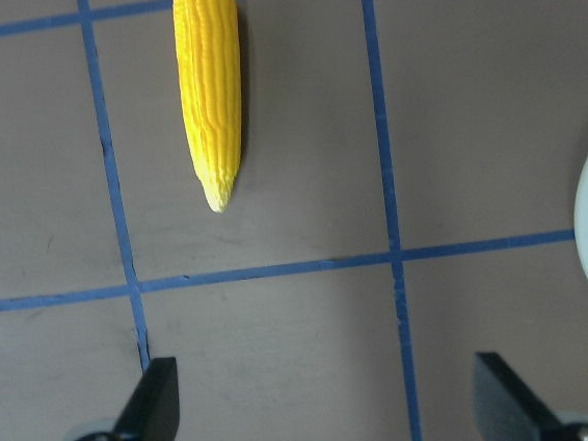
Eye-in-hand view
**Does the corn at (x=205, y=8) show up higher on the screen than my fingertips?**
yes

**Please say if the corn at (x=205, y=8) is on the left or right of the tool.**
left

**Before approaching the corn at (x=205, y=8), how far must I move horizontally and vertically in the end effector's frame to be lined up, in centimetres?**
left: 7.4; up: 17.9

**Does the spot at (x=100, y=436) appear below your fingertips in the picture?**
yes

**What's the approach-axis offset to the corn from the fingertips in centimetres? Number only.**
24.0

